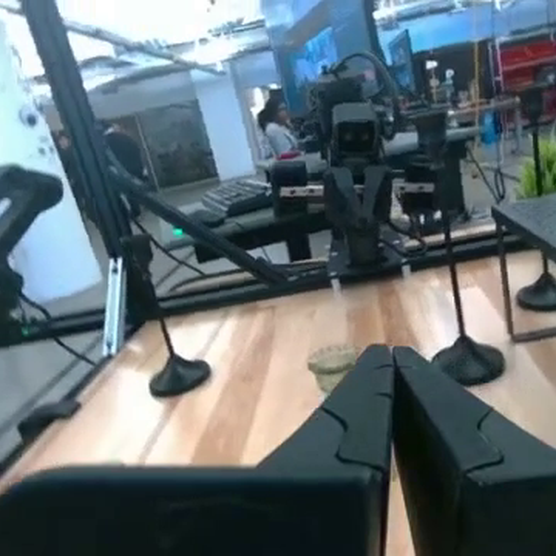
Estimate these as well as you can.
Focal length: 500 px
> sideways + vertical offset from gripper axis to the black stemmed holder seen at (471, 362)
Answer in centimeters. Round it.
right by 10; down by 17
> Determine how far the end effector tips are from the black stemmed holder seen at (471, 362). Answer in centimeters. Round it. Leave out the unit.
36
